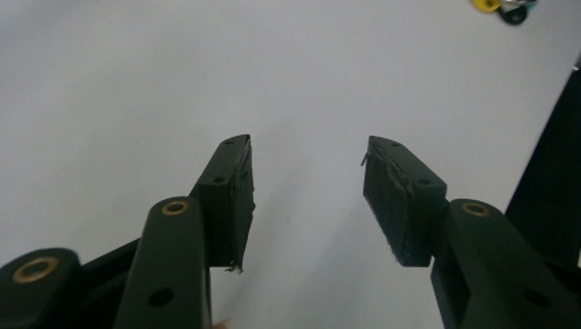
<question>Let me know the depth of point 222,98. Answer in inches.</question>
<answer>6.8 in</answer>
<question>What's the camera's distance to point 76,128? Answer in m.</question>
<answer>0.155 m</answer>
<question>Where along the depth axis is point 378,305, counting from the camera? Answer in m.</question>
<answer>0.152 m</answer>
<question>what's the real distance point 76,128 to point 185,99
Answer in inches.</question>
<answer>2.3 in</answer>
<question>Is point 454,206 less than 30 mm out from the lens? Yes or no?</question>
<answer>no</answer>
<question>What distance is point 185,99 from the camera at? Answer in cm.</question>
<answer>16.9 cm</answer>
